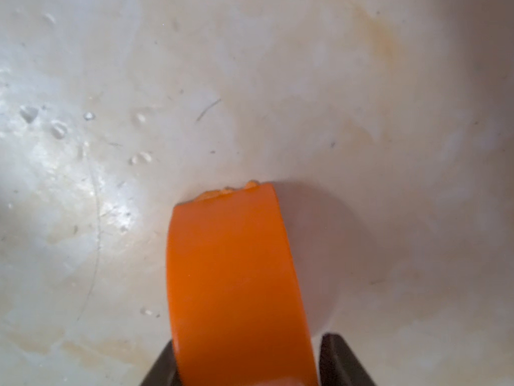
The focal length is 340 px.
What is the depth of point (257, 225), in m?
0.090
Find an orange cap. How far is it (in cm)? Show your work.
Pixel: (240, 331)
Endpoints: (170, 321), (299, 291)
Size in the image = √((299 - 170)² + (321 - 291)²) = 132 px
Real size ≈ 3.1 cm
Distance = focal length · real size / size in the image = 340 · 3.1 / 132 = 8.0 cm
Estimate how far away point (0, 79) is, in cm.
8.8
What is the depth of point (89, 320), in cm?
11.6
